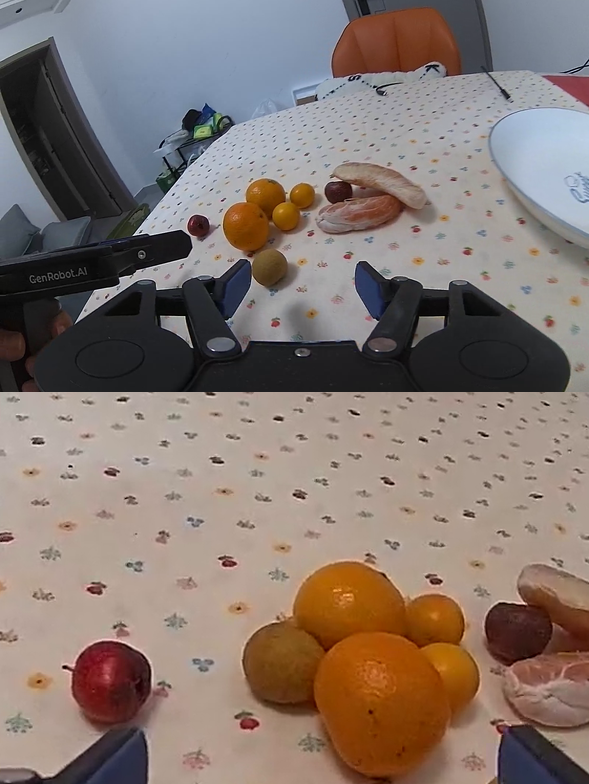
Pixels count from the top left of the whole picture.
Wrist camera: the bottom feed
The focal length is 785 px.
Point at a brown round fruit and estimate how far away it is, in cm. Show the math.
Location: (283, 662)
Edge pixels: (271, 704), (292, 619)
Span in the image = sqrt((292 - 271)^2 + (704 - 619)^2) = 88 px
True span: about 2.8 cm
Depth = focal length * true span / span in the image = 785 * 2.8 / 88 = 25.0 cm
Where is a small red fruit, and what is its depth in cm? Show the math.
Location: (112, 680)
Edge pixels: (70, 683), (153, 683)
Span in the image = 153 - 70 = 83 px
True span: about 2.4 cm
Depth = focal length * true span / span in the image = 785 * 2.4 / 83 = 22.7 cm
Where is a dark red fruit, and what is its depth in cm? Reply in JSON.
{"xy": [517, 633], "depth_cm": 28.9}
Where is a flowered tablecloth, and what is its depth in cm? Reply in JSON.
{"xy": [21, 484], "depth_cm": 32.0}
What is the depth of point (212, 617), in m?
0.278
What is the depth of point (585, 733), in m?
0.269
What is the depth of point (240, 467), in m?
0.379
